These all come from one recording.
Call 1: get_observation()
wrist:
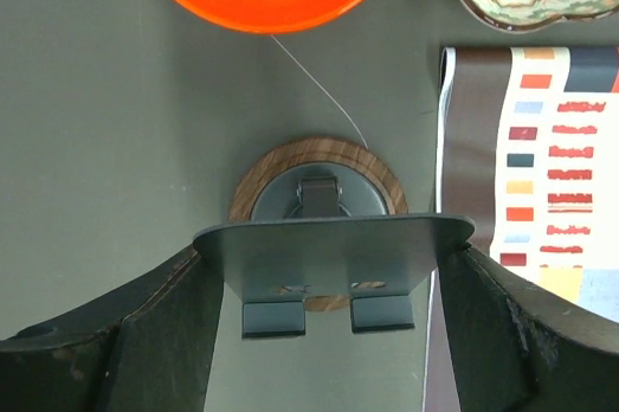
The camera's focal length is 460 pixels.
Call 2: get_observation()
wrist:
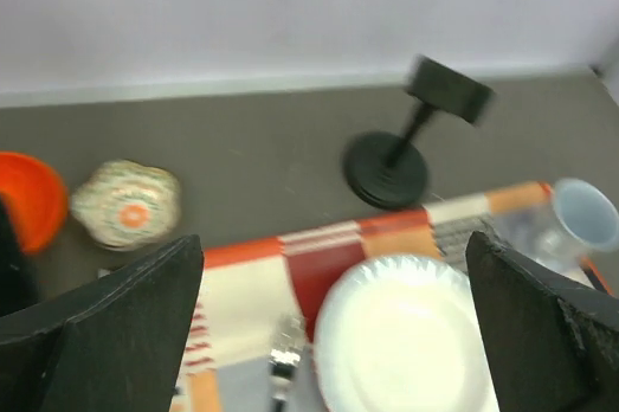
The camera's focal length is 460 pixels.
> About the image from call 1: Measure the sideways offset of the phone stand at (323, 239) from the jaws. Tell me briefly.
Looks like 0.2 cm to the left.
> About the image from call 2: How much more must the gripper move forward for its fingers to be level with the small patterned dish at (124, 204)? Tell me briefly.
Roughly 19.3 cm.
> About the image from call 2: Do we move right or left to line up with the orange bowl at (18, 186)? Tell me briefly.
Pretty sure it's left.
